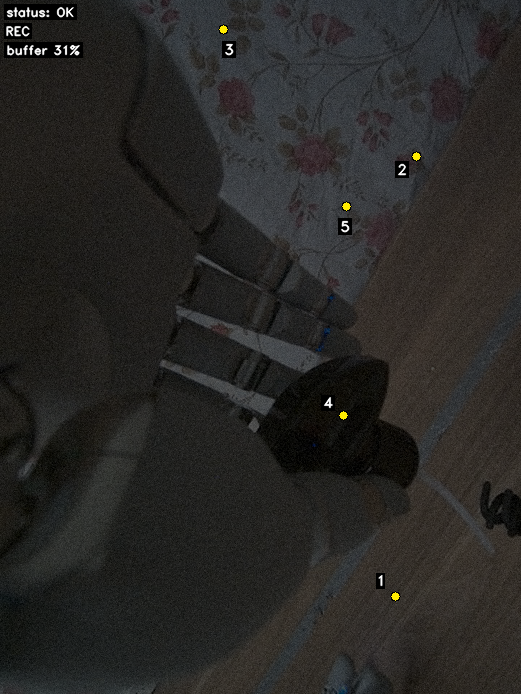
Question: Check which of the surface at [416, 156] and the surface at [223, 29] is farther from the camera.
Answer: I think the surface at [416, 156].

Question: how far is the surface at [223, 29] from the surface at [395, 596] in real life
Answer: Around 0.698 m, point to point.

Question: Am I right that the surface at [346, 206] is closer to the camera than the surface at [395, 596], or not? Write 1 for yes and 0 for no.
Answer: 0

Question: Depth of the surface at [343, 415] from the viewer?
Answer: Maybe 0.111 m.

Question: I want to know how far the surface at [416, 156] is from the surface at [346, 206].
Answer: They're about 0.126 m apart.

